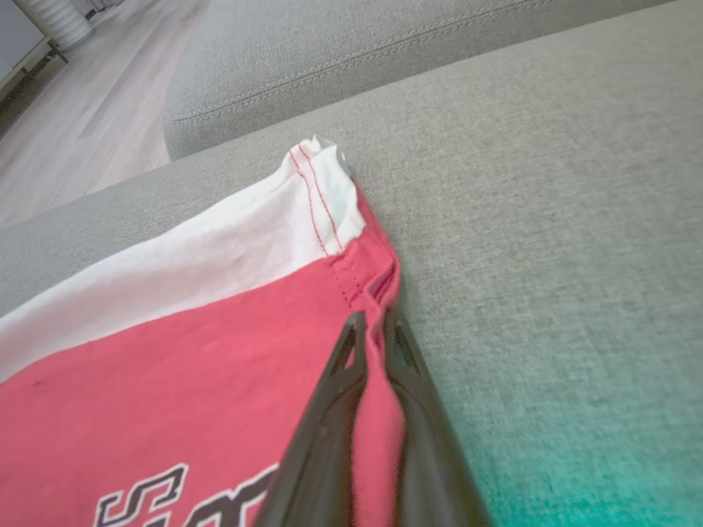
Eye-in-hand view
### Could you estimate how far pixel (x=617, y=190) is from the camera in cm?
I'd estimate 10.7 centimetres.

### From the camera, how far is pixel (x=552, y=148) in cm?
The depth is 12.7 centimetres.

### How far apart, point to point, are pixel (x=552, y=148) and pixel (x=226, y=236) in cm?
Roughly 11.9 centimetres.

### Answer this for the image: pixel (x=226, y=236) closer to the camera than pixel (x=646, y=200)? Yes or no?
No

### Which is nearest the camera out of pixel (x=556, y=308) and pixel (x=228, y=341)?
Pixel (x=556, y=308) is closer to the camera.

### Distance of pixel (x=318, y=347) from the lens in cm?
I'd estimate 10.0 centimetres.

